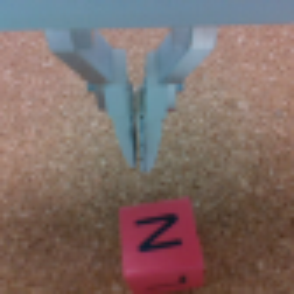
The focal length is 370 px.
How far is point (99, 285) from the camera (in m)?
0.19
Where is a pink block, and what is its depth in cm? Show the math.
Location: (162, 250)
Opposite edges: (124, 252), (197, 241)
Size in the image = √((197 − 124)² + (252 − 241)²) = 74 px
Actual size ≈ 3.3 cm
Depth = focal length × actual size ÷ size in the image = 370 × 3.3 ÷ 74 = 16.5 cm
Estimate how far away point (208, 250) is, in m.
0.20
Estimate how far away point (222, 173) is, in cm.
22.4
